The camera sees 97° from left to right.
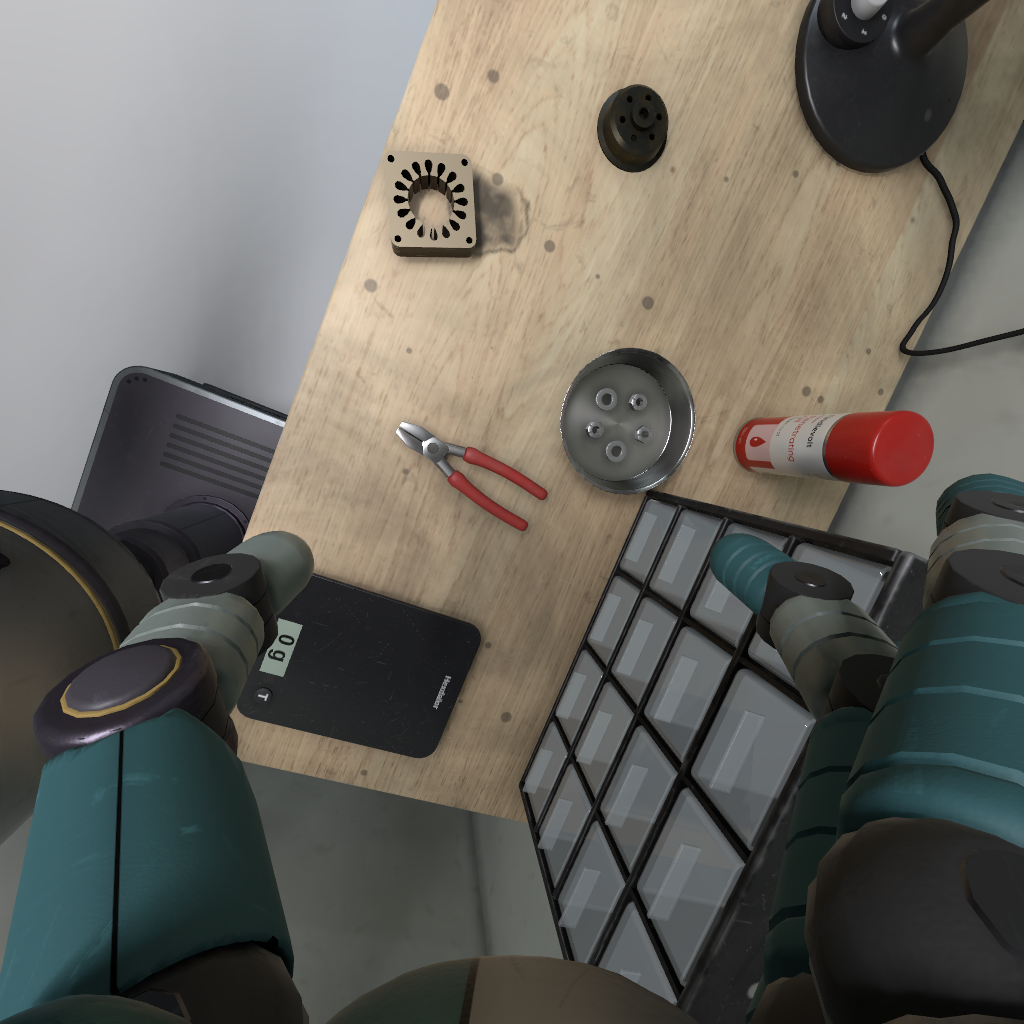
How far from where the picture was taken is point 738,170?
0.49m

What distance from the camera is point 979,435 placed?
47.5cm

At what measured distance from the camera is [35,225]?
3.613ft

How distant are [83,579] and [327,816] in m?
1.01

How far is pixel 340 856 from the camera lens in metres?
1.08

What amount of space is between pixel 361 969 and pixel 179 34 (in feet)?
6.95

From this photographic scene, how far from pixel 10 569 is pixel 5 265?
1.24 metres

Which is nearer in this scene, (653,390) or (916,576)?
(916,576)

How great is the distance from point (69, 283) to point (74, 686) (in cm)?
156.1

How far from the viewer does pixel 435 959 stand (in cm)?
95.2

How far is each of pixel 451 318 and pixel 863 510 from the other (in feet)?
1.79

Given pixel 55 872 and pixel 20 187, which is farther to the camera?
pixel 20 187

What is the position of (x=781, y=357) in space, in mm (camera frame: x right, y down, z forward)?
(319, -183, 535)

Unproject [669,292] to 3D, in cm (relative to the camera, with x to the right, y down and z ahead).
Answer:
(17.3, -24.2, 49.8)

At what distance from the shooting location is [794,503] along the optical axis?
22.47 inches

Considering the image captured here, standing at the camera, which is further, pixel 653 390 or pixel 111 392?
pixel 111 392

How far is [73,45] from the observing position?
1.06m

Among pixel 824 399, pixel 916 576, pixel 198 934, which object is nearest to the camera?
pixel 198 934

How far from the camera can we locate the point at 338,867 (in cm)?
105.8

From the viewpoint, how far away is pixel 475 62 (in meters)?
0.43

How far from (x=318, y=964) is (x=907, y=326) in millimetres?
1423

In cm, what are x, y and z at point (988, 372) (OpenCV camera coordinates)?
(51.5, -15.1, 48.9)

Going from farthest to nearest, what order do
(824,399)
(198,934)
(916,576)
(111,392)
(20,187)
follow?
(20,187) > (111,392) > (824,399) > (916,576) > (198,934)
